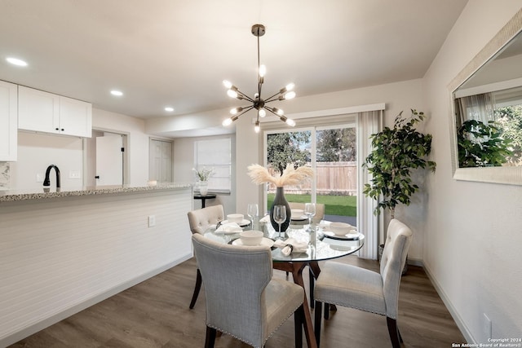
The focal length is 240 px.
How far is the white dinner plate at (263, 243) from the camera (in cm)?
173.6
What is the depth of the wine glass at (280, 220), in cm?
190.8
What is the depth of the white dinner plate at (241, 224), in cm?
231.1
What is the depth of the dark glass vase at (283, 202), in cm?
204.3
